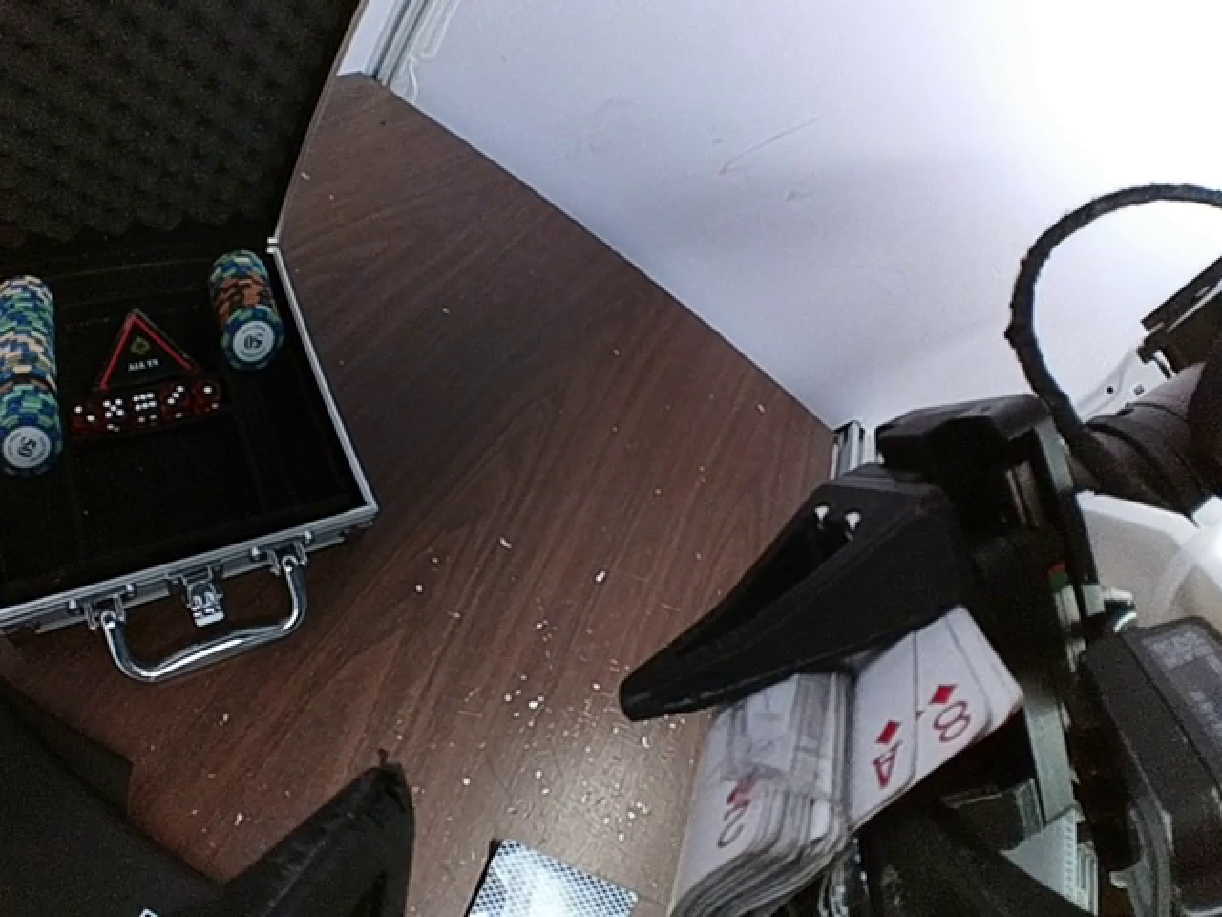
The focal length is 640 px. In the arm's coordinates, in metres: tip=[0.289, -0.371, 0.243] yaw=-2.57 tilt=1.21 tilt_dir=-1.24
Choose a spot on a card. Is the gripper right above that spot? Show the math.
Card: pixel (884, 698)
Spot straight below the gripper: (376, 866)
Offset right in the image ≈ 0.032 m
Offset up in the image ≈ 0.014 m
Image right, in the arm's axes = (cos(yaw), sin(yaw)) = (cos(-2.57), sin(-2.57)) = (-0.841, -0.541)
Image up, in the arm's axes = (-sin(yaw), cos(yaw)) = (0.541, -0.841)
Move = offset right × image right + offset up × image up = 0.032 × (-0.841, -0.541) + 0.014 × (0.541, -0.841) = (-0.019, -0.029) m
Goal = tip + move = (0.289, -0.371) + (-0.019, -0.029) = (0.270, -0.400) m
Length of the move = √((-0.019)² + (-0.029)²) = 0.035 m
Lined up (within 0.02 m)? 0.035 ≥ 0.02, so no
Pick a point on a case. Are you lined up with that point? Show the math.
Case: pixel (155, 119)
Spot straight below the gripper: (376, 866)
Offset right in the image ≈ -0.239 m
Offset up in the image ≈ 0.274 m
Image right, in the arm's axes = (cos(yaw), sin(yaw)) = (cos(-2.57), sin(-2.57)) = (-0.841, -0.541)
Image up, in the arm's axes = (-sin(yaw), cos(yaw)) = (0.541, -0.841)
Move = offset right × image right + offset up × image up = -0.239 × (-0.841, -0.541) + 0.274 × (0.541, -0.841) = (0.349, -0.101) m
Goal = tip + move = (0.289, -0.371) + (0.349, -0.101) = (0.638, -0.472) m
Length of the move = √(0.349² + (-0.101)²) = 0.363 m
Lined up (within 0.02 m)? 0.363 ≥ 0.02, so no
